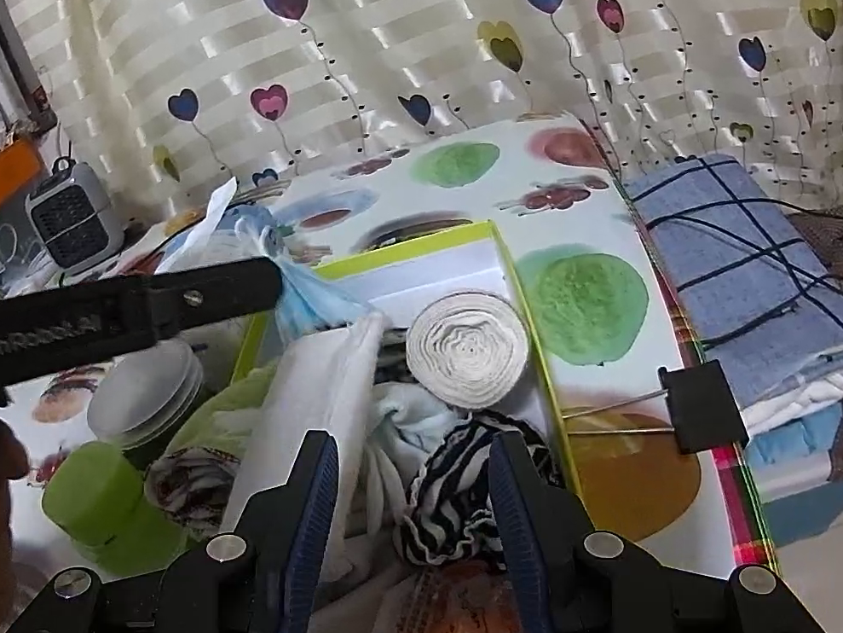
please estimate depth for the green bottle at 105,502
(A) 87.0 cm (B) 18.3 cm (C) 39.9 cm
(B) 18.3 cm
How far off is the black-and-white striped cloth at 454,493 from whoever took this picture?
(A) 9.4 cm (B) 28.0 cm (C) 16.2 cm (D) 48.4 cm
(C) 16.2 cm
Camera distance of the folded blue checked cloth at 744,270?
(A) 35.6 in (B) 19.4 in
(B) 19.4 in
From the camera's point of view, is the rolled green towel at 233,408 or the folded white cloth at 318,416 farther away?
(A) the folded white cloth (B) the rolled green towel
(B) the rolled green towel
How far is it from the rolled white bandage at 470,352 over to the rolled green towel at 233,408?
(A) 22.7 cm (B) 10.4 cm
(B) 10.4 cm
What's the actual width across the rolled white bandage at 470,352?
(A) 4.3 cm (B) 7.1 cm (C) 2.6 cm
(A) 4.3 cm
